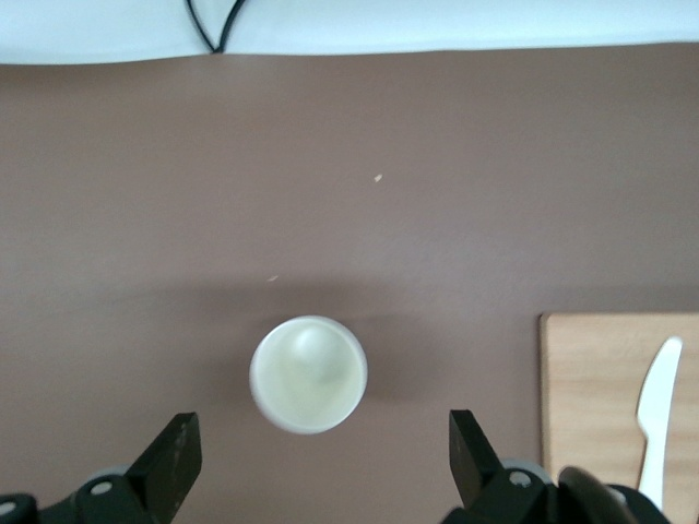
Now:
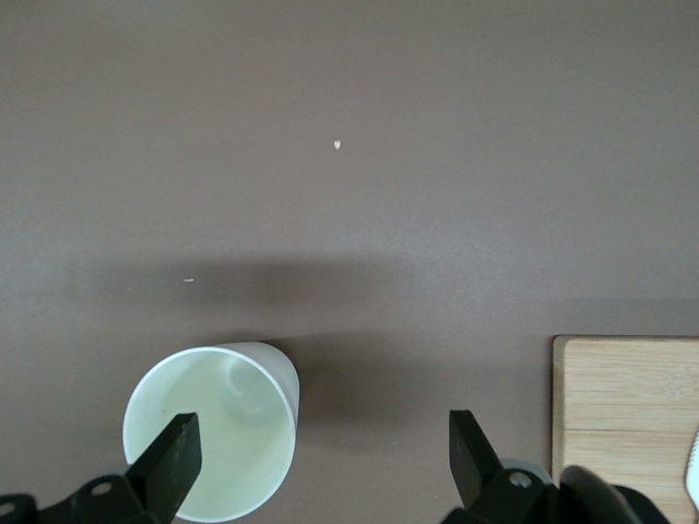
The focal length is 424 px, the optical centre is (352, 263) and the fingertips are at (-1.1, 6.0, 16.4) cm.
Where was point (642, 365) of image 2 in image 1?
[603, 332]
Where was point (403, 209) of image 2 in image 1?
[426, 224]
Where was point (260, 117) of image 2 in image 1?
[315, 161]
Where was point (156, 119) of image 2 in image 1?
[236, 167]
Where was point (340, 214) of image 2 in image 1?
[378, 230]
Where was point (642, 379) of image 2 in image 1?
[604, 342]
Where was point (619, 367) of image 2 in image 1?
[587, 334]
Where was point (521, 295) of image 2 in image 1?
[517, 284]
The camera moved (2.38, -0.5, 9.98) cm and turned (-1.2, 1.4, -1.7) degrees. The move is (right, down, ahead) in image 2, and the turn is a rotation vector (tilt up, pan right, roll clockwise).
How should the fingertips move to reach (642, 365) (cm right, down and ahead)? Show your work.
In image 1: (603, 332)
Lens distortion: small
With the camera's turn undone = (603, 332) rotated by (1.2, -1.4, 1.7) degrees = (586, 329)
Disparity in x = 586 - 642 = -56 px
Pixels from centre = 586 - 352 = 234 px
Depth = (focal length * move right - pixels from centre * move ahead) / disparity = (424 * 2.38 - 234 * 9.98) / (-56) = (1009.12 - 2335.32) / (-56) = -1326.2 / (-56) = 23.7 cm
Right of the camera ~ 16.4 cm
Down from the camera ~ 5.8 cm
From the fingertips = (right, down, depth) - fingertips = (16.4, 5.8, 23.7) - (-1.1, 6.0, 16.4) = (17.5, -0.2, 7.3) cm
Between the fingers? no
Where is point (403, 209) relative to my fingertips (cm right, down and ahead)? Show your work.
In image 1: (426, 224)
Lens distortion: small
With the camera's turn undone = (426, 224) rotated by (1.2, -1.4, 1.7) degrees = (417, 217)
Disparity in x = 417 - 403 = 14 px
Pixels from centre = 417 - 352 = 65 px
Depth = (focal length * move right - pixels from centre * move ahead) / disparity = (424 * 2.38 - 65 * 9.98) / 14 = (1009.12 - 648.7) / 14 = 360.42 / 14 = 25.7 cm
Right of the camera = (x - centre x) * depth / focal length = (403 - 352) * 25.7 / 424 = 3.1 cm
Down from the camera = (y - centre y) * depth / focal length = (209 - 263) * 25.7 / 424 = -3.3 cm
From the fingertips = (right, down, depth) - fingertips = (3.1, -3.3, 25.7) - (-1.1, 6.0, 16.4) = (4.2, -9.3, 9.3) cm
Between the fingers? no
